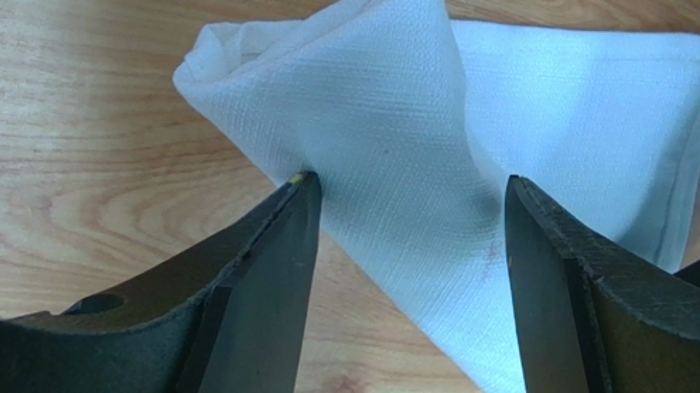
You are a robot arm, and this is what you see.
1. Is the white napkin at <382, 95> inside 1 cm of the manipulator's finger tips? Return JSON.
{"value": false}
